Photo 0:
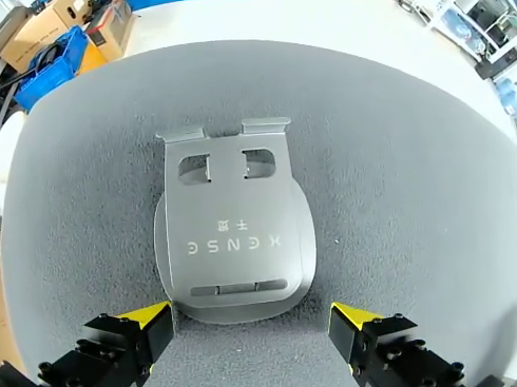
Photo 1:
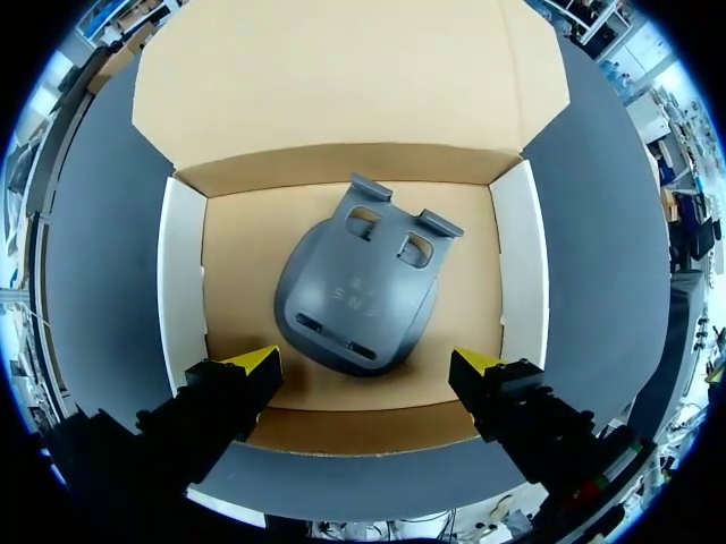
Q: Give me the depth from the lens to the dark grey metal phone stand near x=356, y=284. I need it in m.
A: 0.110
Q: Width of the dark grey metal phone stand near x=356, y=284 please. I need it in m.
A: 0.079
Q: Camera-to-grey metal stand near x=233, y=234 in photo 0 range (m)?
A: 0.095
